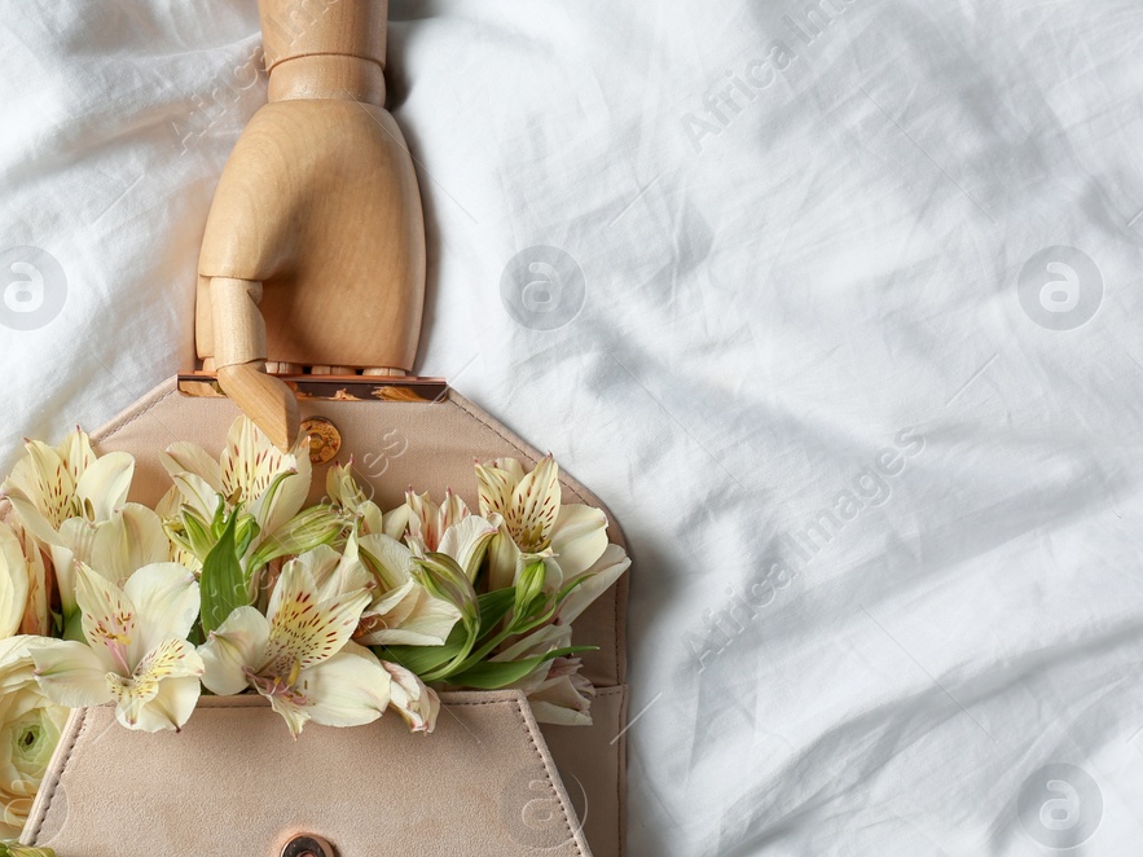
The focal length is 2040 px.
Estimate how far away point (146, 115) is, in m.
0.67
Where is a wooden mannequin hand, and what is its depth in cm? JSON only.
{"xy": [311, 254], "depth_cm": 65.6}
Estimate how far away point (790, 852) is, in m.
0.65
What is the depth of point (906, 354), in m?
0.65
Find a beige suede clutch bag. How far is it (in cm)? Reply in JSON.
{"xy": [329, 825], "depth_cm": 61.3}
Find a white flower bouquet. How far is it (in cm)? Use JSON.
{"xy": [146, 647], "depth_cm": 59.2}
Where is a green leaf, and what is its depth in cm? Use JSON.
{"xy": [221, 581], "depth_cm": 59.1}
